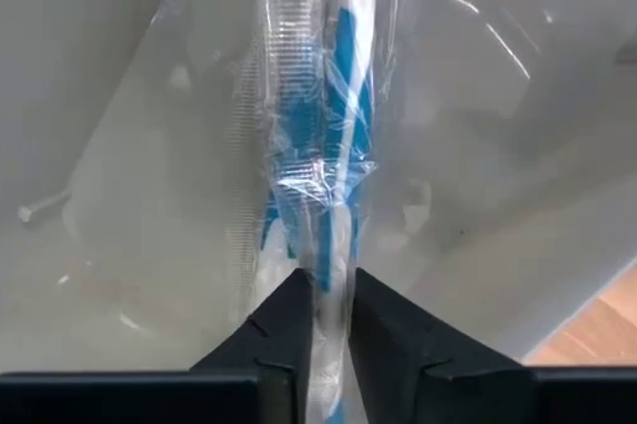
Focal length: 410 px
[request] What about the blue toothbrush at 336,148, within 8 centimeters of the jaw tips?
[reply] Yes
